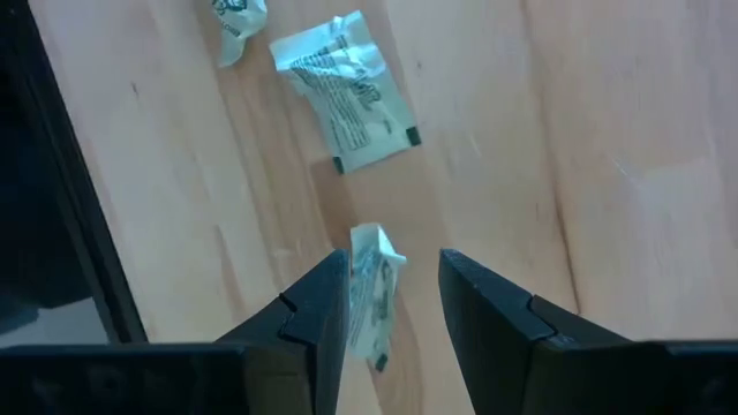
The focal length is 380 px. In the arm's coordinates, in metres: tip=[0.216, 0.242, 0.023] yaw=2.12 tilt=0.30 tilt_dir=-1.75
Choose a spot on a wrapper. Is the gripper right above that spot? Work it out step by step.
Wrapper: at (371, 287)
Going straight down, the gripper lands at: (414, 242)
Offset right in the picture ≈ -0.014 m
Offset up in the picture ≈ -0.017 m
Picture right, in the arm's axes = (cos(yaw), sin(yaw)) = (cos(2.12), sin(2.12)) = (-0.522, 0.853)
Picture up, in the arm's axes = (-sin(yaw), cos(yaw)) = (-0.853, -0.522)
Move = offset right * picture right + offset up * picture up = -0.014 * (-0.522, 0.853) + (-0.017) * (-0.853, -0.522) = (0.022, -0.003) m
Goal = tip + move = (0.216, 0.242) + (0.022, -0.003) = (0.238, 0.239) m
Distance to move = sqrt(0.022^2 + (-0.003)^2) = 0.022 m
Lined up (within 0.02 m)? 0.022 >= 0.02, so no
